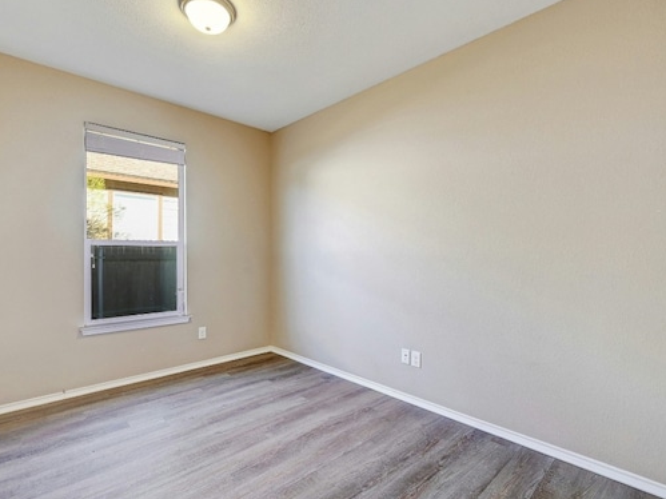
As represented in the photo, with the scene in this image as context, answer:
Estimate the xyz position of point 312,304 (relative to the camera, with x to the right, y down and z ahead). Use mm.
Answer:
(-220, 584, 3522)

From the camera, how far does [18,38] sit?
219 centimetres

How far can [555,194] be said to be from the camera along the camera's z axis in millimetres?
2016

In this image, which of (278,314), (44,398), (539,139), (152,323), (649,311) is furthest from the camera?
(278,314)

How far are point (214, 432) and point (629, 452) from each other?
2.33 meters

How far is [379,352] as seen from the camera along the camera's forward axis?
2894mm

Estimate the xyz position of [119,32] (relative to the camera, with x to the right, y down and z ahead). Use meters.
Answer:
(-1.39, -1.40, 2.15)

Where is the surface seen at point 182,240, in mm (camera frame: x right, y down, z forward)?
(-1517, -84, 3313)

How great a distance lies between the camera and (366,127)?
3015 millimetres

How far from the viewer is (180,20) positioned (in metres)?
2.06

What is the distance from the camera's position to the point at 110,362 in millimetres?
2836

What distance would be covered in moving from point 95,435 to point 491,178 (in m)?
3.06

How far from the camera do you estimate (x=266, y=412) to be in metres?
2.45

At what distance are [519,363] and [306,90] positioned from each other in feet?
8.80

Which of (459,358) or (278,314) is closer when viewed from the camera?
(459,358)

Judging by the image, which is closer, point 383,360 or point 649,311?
point 649,311

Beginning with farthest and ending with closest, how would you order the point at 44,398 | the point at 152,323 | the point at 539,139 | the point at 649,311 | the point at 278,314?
the point at 278,314 → the point at 152,323 → the point at 44,398 → the point at 539,139 → the point at 649,311

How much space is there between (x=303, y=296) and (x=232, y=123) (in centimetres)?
206

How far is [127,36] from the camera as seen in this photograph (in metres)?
2.19

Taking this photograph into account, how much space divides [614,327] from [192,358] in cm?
336

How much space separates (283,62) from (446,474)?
289 centimetres

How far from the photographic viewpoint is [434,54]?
2.50 m

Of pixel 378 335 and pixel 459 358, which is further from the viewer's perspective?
pixel 378 335
